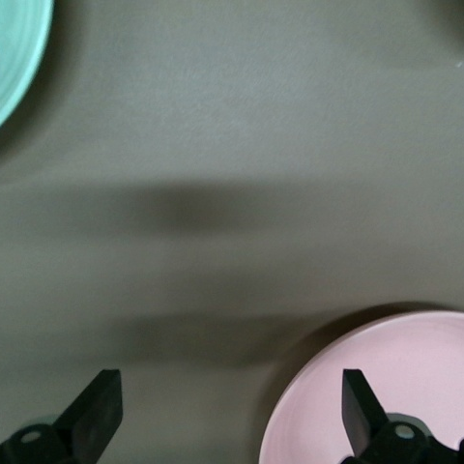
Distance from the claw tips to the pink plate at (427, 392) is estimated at 6.2 in.
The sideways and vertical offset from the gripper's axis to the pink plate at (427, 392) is 5.0 in right and 2.0 in down.
